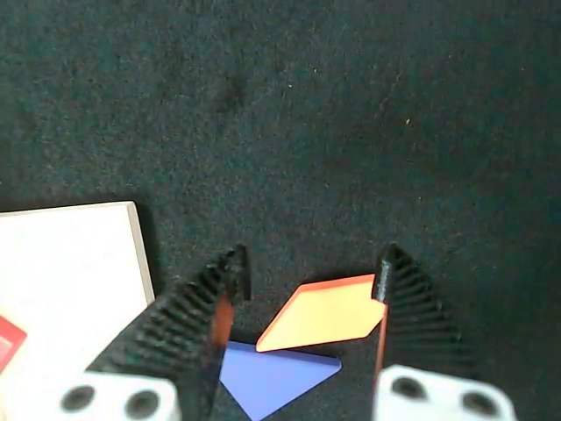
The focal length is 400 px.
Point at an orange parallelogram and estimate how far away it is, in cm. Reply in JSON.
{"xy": [336, 310], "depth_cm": 16.5}
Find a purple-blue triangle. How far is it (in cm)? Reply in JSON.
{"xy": [264, 381], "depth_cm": 17.5}
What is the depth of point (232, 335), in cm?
17.9
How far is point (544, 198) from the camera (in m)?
0.156
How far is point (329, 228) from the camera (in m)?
0.164
